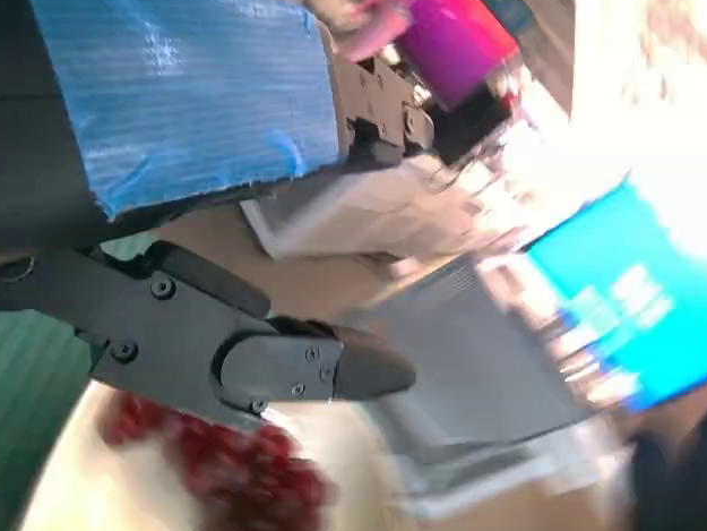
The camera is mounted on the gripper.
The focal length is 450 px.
Depth reading at the point at x=224, y=473? Use a full sentence.
The estimated depth of the point at x=224, y=473 from the camera is 268 mm.
At what distance from the camera does the point at x=317, y=416 appear? Use a full sentence.
From the viewpoint of this photo, the point at x=317, y=416 is 369 mm away.
Between the point at x=8, y=503 and the point at x=158, y=450, what's closest to the camera? Use a full sentence.
Of the point at x=8, y=503 and the point at x=158, y=450, nearest the camera position is the point at x=8, y=503.
Which is closest to the camera between the point at x=347, y=451 and the point at x=60, y=369? Use a full sentence.
In the depth comparison of the point at x=347, y=451 and the point at x=60, y=369, the closer one is the point at x=60, y=369.
Tell me the distance from the camera to the point at x=71, y=361. Use a full sentence.
Relative to the camera, the point at x=71, y=361 sits at a depth of 251 mm.
